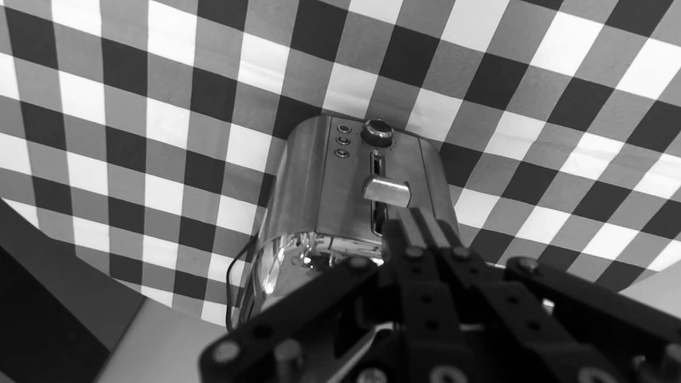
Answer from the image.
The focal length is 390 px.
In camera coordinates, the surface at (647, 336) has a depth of 9.6 cm.
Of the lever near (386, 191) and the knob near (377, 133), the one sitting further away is the knob.
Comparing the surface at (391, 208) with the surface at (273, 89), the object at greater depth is the surface at (273, 89).
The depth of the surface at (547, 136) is 37.2 cm.
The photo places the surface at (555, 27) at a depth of 32.0 cm.
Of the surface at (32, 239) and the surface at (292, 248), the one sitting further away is the surface at (32, 239).
